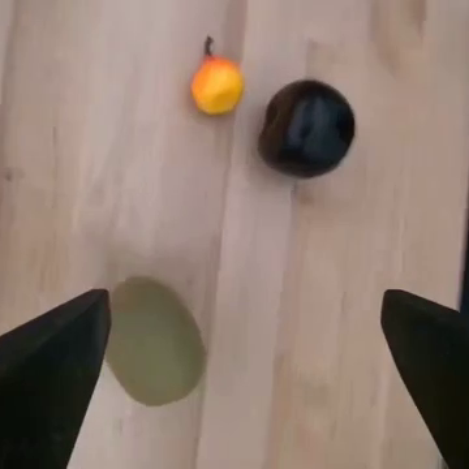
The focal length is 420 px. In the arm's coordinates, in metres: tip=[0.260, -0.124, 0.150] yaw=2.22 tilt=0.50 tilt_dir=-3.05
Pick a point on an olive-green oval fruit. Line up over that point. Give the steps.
Olive-green oval fruit: at (154, 340)
Going straight down, the gripper lands at: (160, 286)
Error right in the image ≈ -0.009 m
Error up in the image ≈ -0.026 m
Image right, in the arm's axes = (cos(yaw), sin(yaw)) = (cos(2.22), sin(2.22)) = (-0.605, 0.797)
Image up, in the arm's axes = (-sin(yaw), cos(yaw)) = (-0.797, -0.605)
Move = error right · image right + error up · image up = -0.009 · (-0.605, 0.797) + (-0.026) · (-0.797, -0.605) = (0.026, 0.009) m
New position = tip + move = (0.260, -0.124) + (0.026, 0.009) = (0.286, -0.115) m
Distance to move = √(0.026² + 0.009²) = 0.028 m
Lined up to begin with (within 0.02 m)? 0.028 ≥ 0.02, so no
